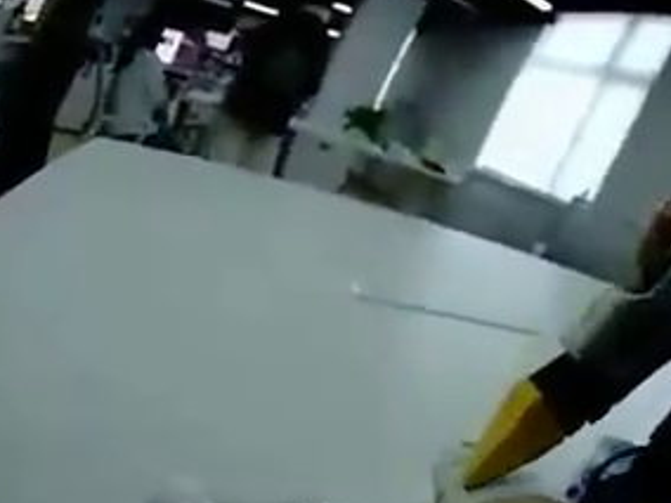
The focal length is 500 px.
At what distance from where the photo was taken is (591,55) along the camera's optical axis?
3534 mm

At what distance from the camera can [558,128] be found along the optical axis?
364.8 centimetres

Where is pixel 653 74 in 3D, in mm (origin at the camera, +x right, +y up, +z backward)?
(2081, 1397, -2928)

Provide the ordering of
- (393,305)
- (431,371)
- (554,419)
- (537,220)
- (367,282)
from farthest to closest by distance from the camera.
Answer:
1. (537,220)
2. (367,282)
3. (393,305)
4. (431,371)
5. (554,419)

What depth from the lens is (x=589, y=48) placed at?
3594 millimetres

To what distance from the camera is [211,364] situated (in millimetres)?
328

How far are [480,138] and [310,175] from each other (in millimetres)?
2009

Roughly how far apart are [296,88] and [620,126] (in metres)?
2.24

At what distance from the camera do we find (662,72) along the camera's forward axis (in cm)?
285.1

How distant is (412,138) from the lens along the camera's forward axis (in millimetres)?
5449

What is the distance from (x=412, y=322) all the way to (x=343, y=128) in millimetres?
3427

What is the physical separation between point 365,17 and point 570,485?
18.917 feet

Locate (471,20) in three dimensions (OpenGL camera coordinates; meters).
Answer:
(1.283, 2.714, -5.269)

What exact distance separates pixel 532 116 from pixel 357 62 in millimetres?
2238

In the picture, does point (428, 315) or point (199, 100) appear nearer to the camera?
point (428, 315)

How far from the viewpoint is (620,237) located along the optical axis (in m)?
2.30

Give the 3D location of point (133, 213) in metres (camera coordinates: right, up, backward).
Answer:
(-0.251, 0.055, -0.574)

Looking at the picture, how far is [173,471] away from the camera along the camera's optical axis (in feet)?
0.74

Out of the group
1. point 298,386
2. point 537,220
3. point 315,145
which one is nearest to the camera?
point 298,386

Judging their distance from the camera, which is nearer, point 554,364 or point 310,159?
point 554,364

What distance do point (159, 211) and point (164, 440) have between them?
1.389 ft

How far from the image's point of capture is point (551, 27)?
13.473ft
